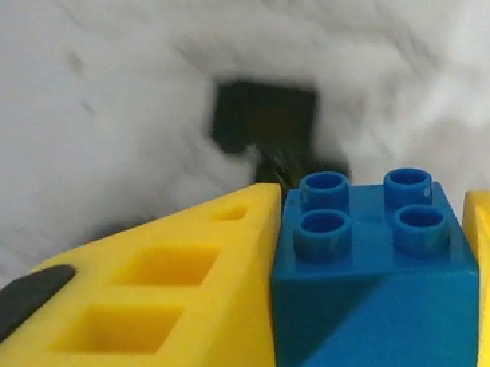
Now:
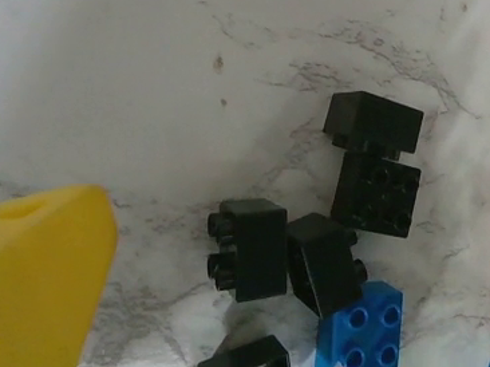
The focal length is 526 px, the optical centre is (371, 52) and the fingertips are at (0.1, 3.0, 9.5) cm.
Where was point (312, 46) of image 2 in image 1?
[195, 18]
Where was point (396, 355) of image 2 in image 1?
out of view
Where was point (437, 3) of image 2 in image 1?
out of view
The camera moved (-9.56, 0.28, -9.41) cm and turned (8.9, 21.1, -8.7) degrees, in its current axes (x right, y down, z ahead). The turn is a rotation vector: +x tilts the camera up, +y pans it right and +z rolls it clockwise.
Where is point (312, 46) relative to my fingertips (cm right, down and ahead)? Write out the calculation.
Match in image 1: (195, 18)
Lens distortion: small
Corrected for the turn = (195, 18) rotated by (-8.9, -21.1, 8.7) degrees = (-60, 53)
Shift in x = -60 - 312 = -372 px
Pixels from centre = -60 - 371 = -431 px
Depth = (focal length × move right - pixels from centre × move ahead) / shift = (526 × (-9.56) - (-431) × (-9.41)) / (-372) = (-5028.56 - 4055.71) / (-372) = -9084.27 / (-372) = 24.4 cm
Right of the camera = (x - centre x) × depth / focal length = (312 - 371) × 24.4 / 526 = -2.7 cm
Down from the camera = (y - centre y) × depth / focal length = (46 - 52) × 24.4 / 526 = -0.3 cm
From the fingertips = (right, down, depth) - fingertips = (-2.7, -0.3, 24.4) - (0.1, 3.0, 9.5) = (-2.8, -3.3, 14.9) cm
Would closing now pinch that exact spot? no
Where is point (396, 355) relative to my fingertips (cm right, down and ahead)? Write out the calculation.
Match in image 1: out of view, so can't triangulate
Depth ≈ 22.2 cm
Right of the camera = (x - centre x) × depth / focal length = (396 - 371) × 22.2 / 526 = 1.1 cm
Down from the camera = (y - centre y) × depth / focal length = (355 - 52) × 22.2 / 526 = 12.8 cm
From the fingertips = (right, down, depth) - fingertips = (1.1, 12.8, 22.2) - (0.1, 3.0, 9.5) = (1.0, 9.8, 12.7) cm
Would closing now pinch that exact spot? no
